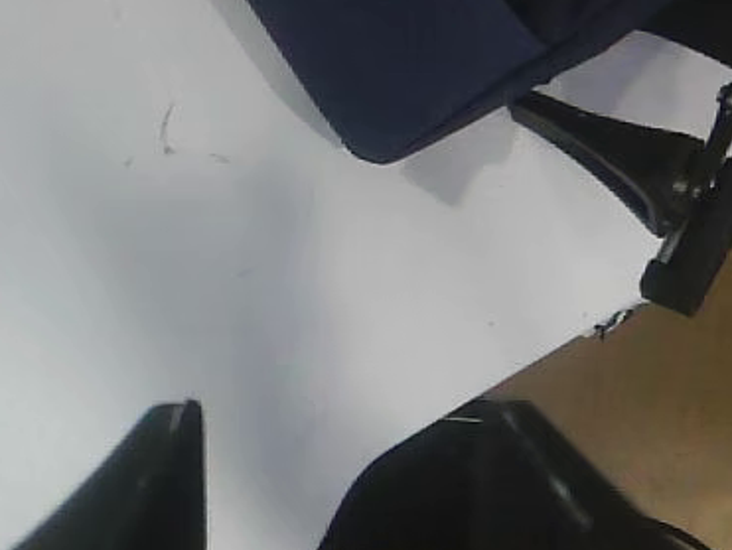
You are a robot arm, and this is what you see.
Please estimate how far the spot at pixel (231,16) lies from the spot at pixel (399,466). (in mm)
203 millimeters
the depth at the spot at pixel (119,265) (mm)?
377 millimeters
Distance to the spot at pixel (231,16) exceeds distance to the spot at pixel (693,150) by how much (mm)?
129 millimeters
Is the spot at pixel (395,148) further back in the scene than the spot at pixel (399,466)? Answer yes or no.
no
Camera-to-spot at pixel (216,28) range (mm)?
393 millimeters
